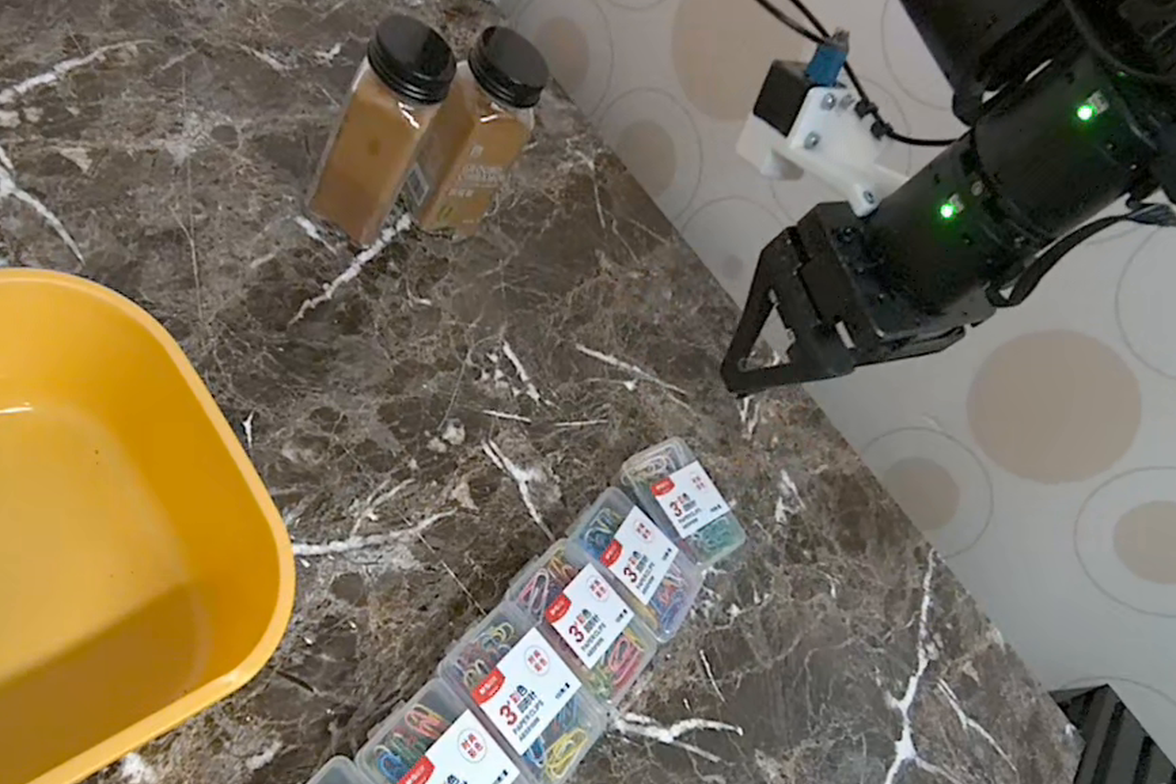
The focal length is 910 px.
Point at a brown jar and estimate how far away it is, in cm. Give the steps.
Pixel: (405, 75)
Edges: (338, 228), (428, 26)
Span in pixels = sqrt((428 - 338)**2 + (228 - 26)**2) = 221 px
True span ~ 10.7 cm
Distance = focal length * true span / span in pixels = 910 * 10.7 / 221 = 44.1 cm
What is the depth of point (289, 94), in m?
0.548
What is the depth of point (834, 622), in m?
0.559
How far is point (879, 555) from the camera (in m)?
0.616
